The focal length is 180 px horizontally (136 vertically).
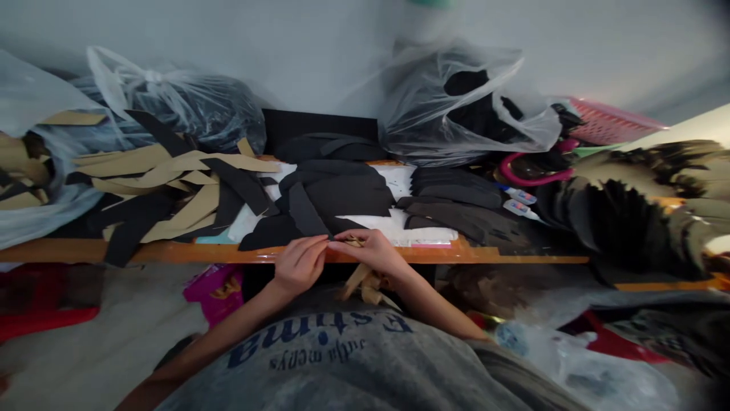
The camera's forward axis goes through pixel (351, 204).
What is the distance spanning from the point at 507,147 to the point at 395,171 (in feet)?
0.781

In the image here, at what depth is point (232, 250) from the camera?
36.1cm

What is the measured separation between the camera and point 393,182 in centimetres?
48.5

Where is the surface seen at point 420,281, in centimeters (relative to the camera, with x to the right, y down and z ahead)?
(10.2, 15.2, 26.6)

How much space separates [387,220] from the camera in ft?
1.392

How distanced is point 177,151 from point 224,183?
0.432 feet

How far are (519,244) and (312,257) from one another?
0.501m

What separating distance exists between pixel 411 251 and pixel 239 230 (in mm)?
373

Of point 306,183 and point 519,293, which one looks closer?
point 306,183

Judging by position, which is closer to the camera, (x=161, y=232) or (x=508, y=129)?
(x=161, y=232)

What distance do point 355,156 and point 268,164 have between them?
22.3 centimetres

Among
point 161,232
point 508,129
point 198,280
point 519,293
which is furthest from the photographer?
point 519,293

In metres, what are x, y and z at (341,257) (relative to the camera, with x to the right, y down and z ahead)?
(-0.021, 0.145, 0.370)

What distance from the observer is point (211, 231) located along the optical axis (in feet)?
1.206

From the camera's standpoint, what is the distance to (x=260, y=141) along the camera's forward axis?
45.2 cm

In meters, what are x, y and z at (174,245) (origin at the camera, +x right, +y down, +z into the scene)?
(-0.347, 0.107, 0.352)

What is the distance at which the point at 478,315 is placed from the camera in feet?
2.452

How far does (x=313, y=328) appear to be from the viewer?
0.647 ft

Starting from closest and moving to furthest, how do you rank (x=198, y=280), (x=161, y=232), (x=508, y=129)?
(x=161, y=232), (x=508, y=129), (x=198, y=280)

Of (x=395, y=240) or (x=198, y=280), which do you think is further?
(x=198, y=280)

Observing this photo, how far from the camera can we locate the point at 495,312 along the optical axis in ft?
2.696

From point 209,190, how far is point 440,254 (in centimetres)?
53.2

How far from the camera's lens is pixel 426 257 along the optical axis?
38.5cm
